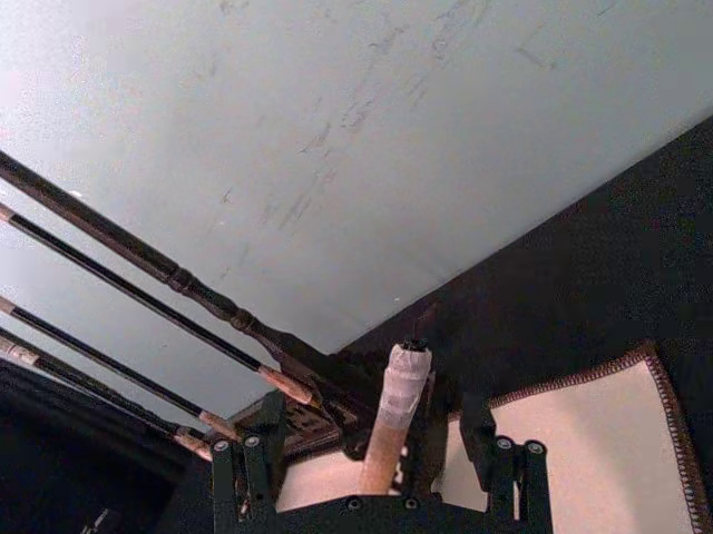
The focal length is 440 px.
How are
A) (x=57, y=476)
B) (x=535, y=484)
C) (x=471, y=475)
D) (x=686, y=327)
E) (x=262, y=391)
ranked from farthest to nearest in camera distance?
(x=57, y=476) → (x=262, y=391) → (x=471, y=475) → (x=686, y=327) → (x=535, y=484)

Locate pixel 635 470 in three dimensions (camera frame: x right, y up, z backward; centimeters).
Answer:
(12.2, -8.8, -18.8)

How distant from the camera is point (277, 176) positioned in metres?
0.399

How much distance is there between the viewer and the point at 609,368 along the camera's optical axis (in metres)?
0.223

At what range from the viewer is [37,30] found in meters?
0.354

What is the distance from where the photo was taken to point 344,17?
0.288 meters

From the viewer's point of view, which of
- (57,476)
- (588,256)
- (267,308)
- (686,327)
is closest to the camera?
(686,327)

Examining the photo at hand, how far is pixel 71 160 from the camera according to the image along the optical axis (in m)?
0.453

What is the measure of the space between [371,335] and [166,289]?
28.6 centimetres

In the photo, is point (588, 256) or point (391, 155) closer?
point (588, 256)

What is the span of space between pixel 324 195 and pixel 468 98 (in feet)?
0.502

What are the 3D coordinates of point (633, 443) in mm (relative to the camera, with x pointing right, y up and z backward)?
(125, -79, -194)

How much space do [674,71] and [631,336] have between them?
16.6 centimetres

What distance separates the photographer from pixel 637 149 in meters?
0.299

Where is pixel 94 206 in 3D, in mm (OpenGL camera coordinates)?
(-297, 70, -498)

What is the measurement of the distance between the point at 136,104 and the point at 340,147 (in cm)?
18.6

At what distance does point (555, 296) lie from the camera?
0.290m

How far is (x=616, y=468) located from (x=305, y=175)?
307 mm

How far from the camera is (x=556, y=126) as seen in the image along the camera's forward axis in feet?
0.996

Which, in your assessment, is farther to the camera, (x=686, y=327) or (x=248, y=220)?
(x=248, y=220)

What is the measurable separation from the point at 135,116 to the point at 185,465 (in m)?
0.904

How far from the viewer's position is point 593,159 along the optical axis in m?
0.313

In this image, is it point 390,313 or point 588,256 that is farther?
point 390,313
